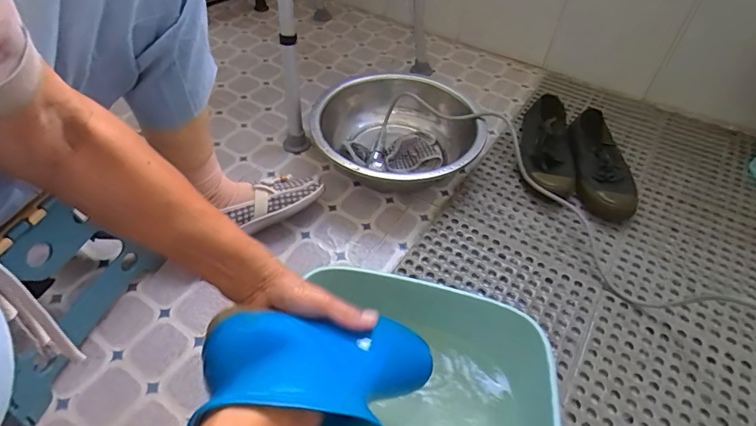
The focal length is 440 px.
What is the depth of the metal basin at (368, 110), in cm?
86.5
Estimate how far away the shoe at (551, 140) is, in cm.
86.2
